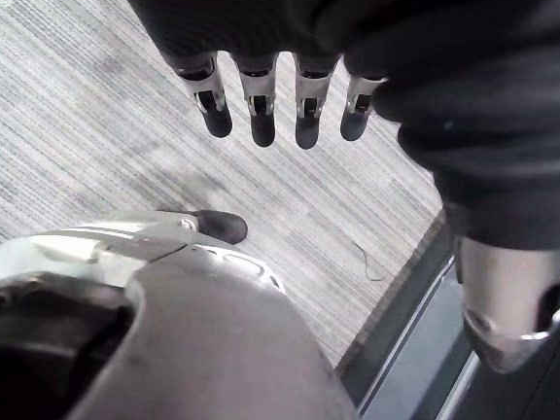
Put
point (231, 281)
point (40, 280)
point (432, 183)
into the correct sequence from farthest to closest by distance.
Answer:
point (432, 183), point (231, 281), point (40, 280)

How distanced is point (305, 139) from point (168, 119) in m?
0.448

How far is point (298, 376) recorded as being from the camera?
102mm

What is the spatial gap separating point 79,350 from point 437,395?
633 millimetres

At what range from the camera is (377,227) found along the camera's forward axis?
645 millimetres

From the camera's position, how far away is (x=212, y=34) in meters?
0.085

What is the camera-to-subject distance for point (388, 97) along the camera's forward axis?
6.5 cm

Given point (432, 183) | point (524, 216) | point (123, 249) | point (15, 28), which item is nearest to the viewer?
point (524, 216)

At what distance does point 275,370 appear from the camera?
0.318ft

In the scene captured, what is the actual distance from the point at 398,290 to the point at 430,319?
0.421 ft

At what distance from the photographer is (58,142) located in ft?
1.713

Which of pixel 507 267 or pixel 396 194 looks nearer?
pixel 507 267

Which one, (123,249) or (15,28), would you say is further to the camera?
(15,28)

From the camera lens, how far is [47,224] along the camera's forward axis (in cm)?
51.9

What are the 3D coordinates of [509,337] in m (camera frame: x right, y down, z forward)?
(0.065, 0.036, 0.081)

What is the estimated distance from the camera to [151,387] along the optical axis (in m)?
0.077

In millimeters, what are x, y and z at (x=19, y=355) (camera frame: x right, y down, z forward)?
(-59, 33, 69)

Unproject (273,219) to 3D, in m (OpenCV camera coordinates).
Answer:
(-0.011, 0.018, 0.598)

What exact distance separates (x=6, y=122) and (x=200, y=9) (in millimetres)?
615

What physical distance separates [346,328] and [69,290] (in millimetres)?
615

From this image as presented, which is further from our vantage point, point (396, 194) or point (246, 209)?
point (396, 194)

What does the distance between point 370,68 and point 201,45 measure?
2.17 inches

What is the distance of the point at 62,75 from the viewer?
0.525 meters
